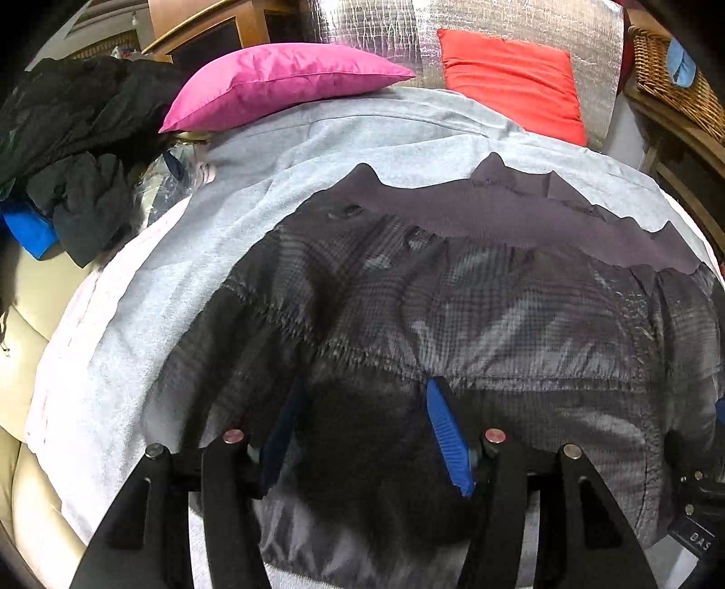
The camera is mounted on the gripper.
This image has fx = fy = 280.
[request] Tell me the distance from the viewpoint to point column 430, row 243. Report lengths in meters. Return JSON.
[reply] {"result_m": 0.165}
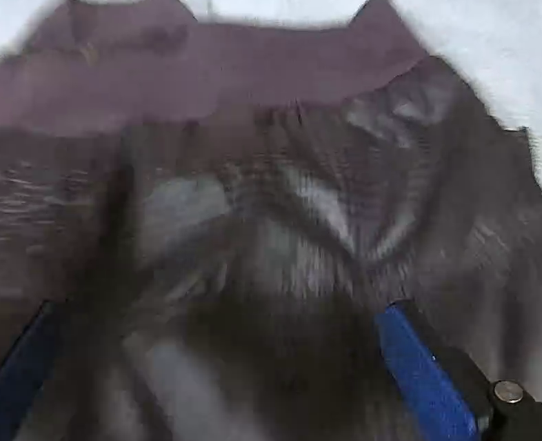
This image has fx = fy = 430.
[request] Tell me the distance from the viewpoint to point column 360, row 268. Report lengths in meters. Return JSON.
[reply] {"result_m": 0.186}
